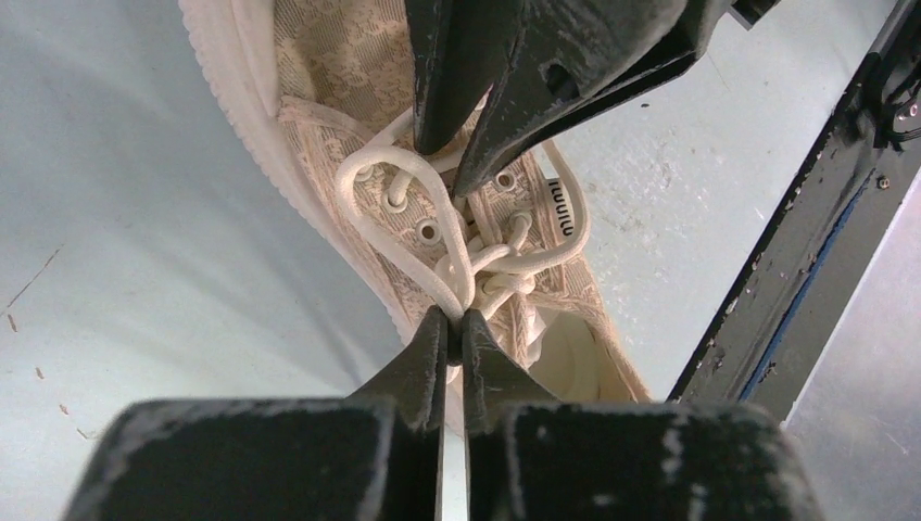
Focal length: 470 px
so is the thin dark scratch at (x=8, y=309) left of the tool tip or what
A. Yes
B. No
A

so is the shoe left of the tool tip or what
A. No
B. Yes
B

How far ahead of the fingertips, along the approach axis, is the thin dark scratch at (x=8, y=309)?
0.6 centimetres.

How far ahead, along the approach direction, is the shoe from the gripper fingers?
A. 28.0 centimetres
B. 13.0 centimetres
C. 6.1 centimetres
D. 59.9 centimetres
C

